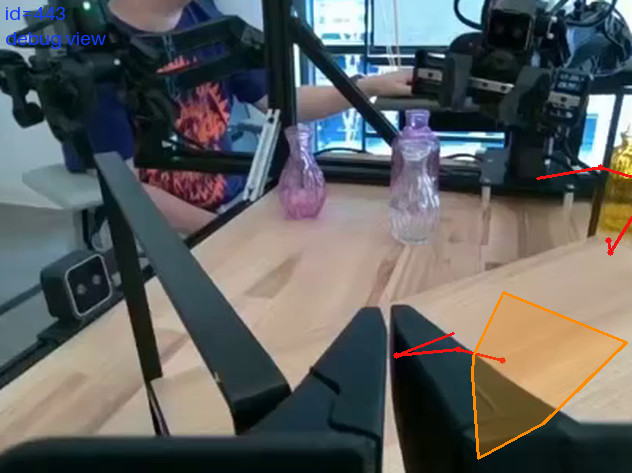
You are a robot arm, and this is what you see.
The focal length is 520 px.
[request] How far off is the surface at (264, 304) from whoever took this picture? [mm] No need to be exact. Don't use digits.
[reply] Four hundred sixty-nine millimetres
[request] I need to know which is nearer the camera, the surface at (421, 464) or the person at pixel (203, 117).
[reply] The surface at (421, 464)
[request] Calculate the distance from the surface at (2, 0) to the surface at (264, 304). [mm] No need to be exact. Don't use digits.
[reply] Three thousand one hundred forty-eight millimetres
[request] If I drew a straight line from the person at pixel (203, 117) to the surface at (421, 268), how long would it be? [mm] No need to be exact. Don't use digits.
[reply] Five hundred eighty-one millimetres
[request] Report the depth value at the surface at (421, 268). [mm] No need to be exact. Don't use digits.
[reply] Five hundred twenty-one millimetres
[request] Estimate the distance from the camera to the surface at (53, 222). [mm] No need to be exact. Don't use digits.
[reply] Three thousand one hundred eighty-six millimetres
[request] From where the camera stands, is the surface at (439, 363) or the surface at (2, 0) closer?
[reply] The surface at (439, 363)
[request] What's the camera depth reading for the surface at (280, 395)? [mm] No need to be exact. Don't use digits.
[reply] Eighty-nine millimetres
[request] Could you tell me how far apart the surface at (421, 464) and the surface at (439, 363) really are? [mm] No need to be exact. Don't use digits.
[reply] Fifteen millimetres
